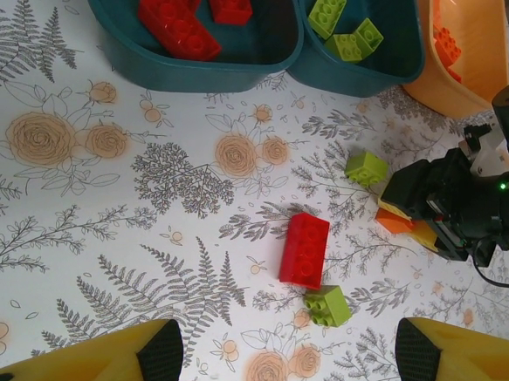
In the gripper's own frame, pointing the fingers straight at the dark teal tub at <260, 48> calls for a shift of 24 mm left and 70 mm up.
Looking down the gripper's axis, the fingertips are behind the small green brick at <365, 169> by 263 mm.
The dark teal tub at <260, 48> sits 303 mm from the gripper's fingertips.
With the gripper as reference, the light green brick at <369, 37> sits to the right.
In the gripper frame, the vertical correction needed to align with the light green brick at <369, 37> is 82 mm up.
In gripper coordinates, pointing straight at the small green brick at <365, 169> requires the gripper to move down.
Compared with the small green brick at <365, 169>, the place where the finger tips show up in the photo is lower.
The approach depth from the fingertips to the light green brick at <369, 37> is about 381 mm.
